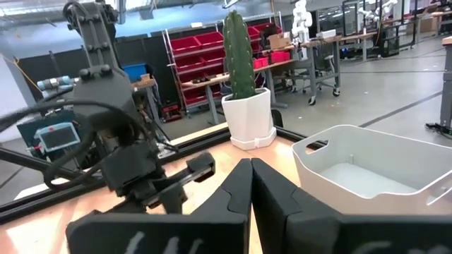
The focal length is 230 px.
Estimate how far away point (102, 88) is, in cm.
25.3
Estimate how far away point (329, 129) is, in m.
0.423
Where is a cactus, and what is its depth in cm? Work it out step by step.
Pixel: (237, 41)
Endpoints: (226, 56), (251, 53)
Span in the image = sqrt((251 - 226)^2 + (56 - 53)^2) = 25 px
True span ≈ 6.3 cm
Depth = focal length * true span / span in the image = 230 * 6.3 / 25 = 58.0 cm
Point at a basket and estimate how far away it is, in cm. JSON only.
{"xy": [378, 173], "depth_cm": 38.8}
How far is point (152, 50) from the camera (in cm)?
370.9
